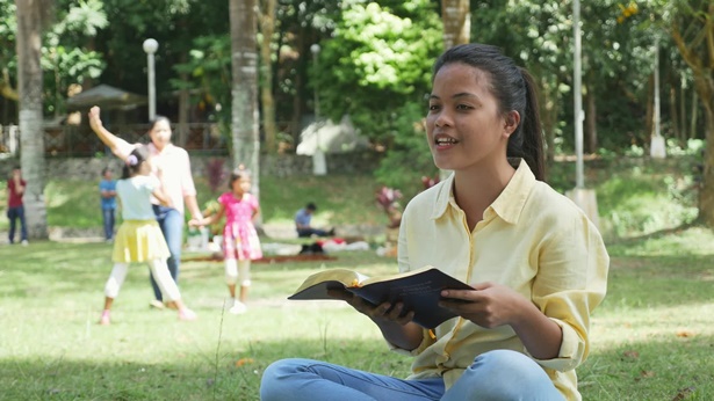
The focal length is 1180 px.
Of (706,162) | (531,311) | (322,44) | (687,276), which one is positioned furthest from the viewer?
(322,44)

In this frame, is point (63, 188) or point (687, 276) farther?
point (63, 188)

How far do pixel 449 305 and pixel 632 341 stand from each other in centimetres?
533

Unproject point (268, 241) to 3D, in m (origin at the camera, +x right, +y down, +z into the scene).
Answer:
(-1.83, 0.85, 24.39)

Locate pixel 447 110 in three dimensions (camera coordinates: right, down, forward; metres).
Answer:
(0.28, -0.28, 3.68)

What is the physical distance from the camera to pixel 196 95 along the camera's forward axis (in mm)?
40781

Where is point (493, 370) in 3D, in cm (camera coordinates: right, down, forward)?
(38, 47, 323)

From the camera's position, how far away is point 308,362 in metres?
3.76

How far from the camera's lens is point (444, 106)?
12.1 feet

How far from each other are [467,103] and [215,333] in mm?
6054

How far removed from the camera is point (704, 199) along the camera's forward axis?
21.0 m

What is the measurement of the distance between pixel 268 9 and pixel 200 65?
2.86 m

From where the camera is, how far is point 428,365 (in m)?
3.90

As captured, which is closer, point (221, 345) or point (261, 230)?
point (221, 345)

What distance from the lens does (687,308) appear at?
1055cm

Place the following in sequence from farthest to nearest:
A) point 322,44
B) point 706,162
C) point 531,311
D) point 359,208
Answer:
point 322,44, point 359,208, point 706,162, point 531,311

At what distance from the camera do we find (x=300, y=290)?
11.6 ft

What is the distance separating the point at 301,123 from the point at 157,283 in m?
34.2

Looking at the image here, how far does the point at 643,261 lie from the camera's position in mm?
16531

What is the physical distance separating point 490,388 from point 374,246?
61.2 feet

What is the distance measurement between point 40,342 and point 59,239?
21793 millimetres

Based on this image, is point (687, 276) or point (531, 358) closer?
point (531, 358)

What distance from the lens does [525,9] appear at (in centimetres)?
2970
